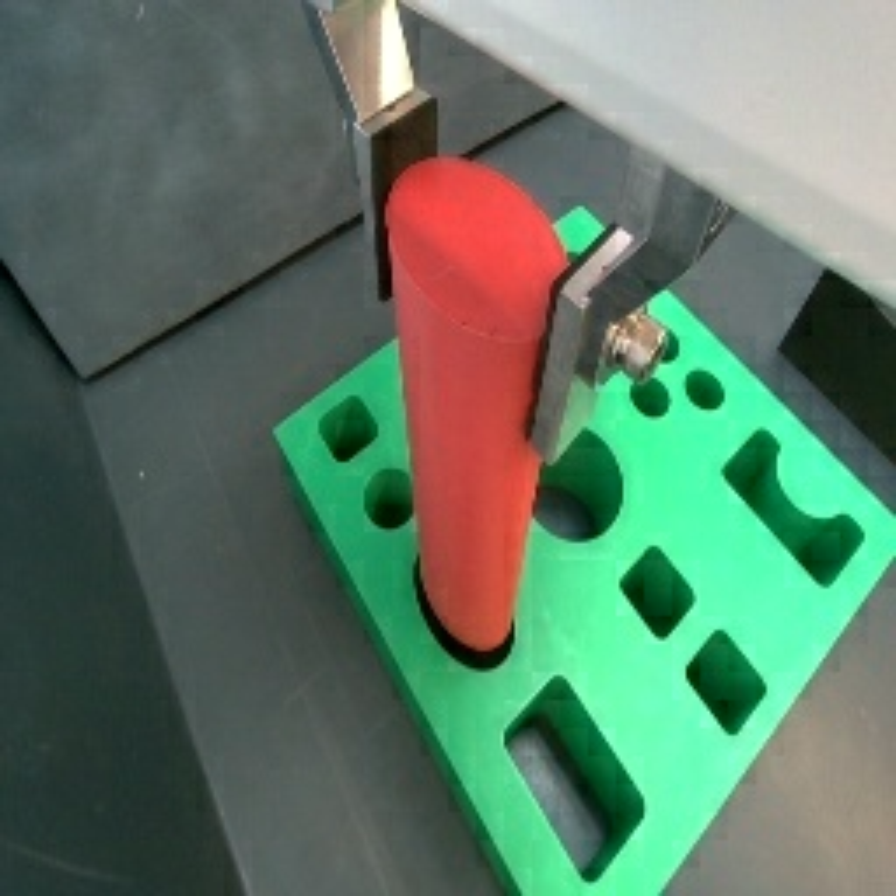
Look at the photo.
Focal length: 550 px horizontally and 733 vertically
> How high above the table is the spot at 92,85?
Its height is 102 mm.
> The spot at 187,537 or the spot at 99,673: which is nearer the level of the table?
It's the spot at 187,537.
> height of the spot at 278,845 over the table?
Its height is 0 mm.
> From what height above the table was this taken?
It's 287 mm up.
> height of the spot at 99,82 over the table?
It's 103 mm up.
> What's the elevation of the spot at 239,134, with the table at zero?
Its height is 57 mm.
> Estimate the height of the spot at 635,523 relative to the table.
Its height is 49 mm.
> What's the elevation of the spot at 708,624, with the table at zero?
Its height is 49 mm.
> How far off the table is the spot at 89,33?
It's 121 mm up.
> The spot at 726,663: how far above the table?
Its height is 34 mm.
